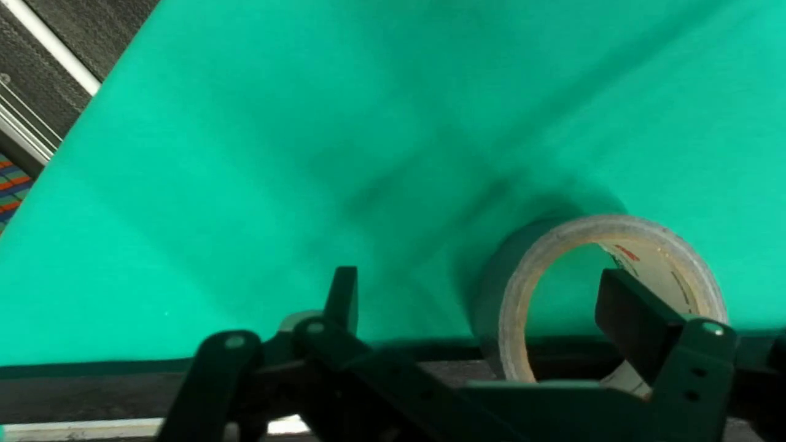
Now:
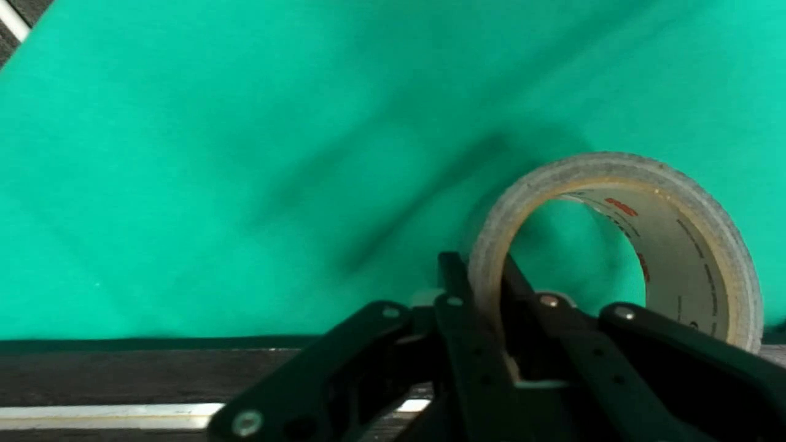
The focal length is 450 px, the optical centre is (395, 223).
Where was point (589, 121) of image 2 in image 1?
[609, 149]
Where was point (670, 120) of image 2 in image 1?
[686, 144]
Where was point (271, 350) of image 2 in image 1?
hidden
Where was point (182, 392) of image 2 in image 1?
hidden
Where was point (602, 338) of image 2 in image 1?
on the gripper
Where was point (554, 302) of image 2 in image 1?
on the gripper
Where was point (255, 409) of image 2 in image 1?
on the gripper
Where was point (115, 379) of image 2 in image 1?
hidden
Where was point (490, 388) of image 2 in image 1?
on the gripper
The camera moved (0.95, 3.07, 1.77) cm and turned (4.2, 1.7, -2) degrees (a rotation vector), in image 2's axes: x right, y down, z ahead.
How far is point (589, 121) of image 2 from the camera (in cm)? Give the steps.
Match in image 1: (609, 149)
Lens distortion: small
With the camera's turn undone = (609, 149) rotated by (-4.2, -1.7, 2) degrees = (593, 190)
Disparity in y = 190 - 121 = 69 px
Pixels from centre = 190 - 223 = -33 px
Depth = (focal length * move down - pixels from centre * move ahead) / disparity = (450 * 3.07 - (-33) * 1.77) / 69 = (1381.5 - (-58.41)) / 69 = 1439.91 / 69 = 20.9 cm
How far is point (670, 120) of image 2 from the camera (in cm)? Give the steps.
Match in image 1: (686, 144)
Lens distortion: small
With the camera's turn undone = (686, 144) rotated by (-4.2, -1.7, 2) degrees = (667, 188)
Disparity in y = 188 - 120 = 68 px
Pixels from centre = 188 - 223 = -35 px
Depth = (focal length * move down - pixels from centre * move ahead) / disparity = (450 * 3.07 - (-35) * 1.77) / 68 = (1381.5 - (-61.95)) / 68 = 1443.45 / 68 = 21.2 cm
